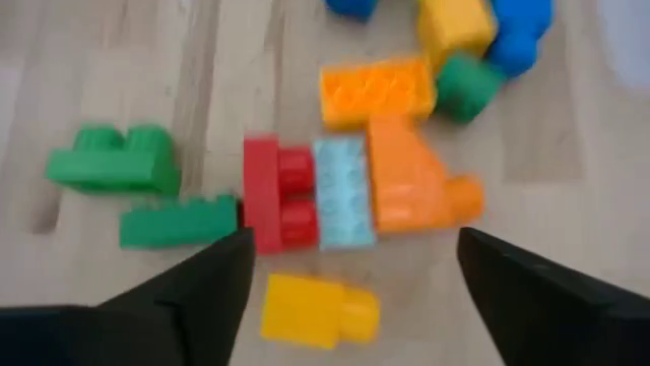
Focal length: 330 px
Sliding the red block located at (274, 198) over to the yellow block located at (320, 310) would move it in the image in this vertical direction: down.
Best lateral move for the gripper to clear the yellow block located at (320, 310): right.
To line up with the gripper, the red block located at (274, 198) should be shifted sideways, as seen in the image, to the right.
